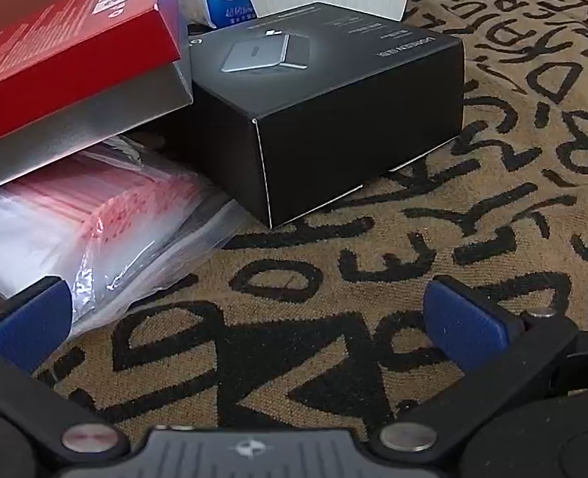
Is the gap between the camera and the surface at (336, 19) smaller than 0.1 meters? no
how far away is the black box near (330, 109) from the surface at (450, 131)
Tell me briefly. Best guess: 0.069 meters.
